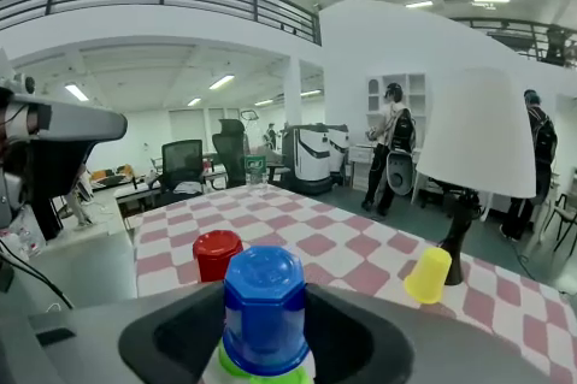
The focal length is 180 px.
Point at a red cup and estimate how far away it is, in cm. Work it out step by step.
Position in the image: (215, 248)
Endpoints: (197, 261), (242, 248)
Size in pixels = sqrt((242 - 197)^2 + (261 - 248)^2) = 47 px
Real size: about 4.5 cm
Distance from the camera = focal length * real size / size in pixels = 180 * 4.5 / 47 = 17.2 cm
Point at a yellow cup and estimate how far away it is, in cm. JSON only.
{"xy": [423, 284], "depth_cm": 22.4}
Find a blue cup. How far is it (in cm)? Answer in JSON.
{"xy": [263, 336], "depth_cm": 7.5}
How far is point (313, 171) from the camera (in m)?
2.69
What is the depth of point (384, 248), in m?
0.37
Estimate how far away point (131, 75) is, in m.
2.90
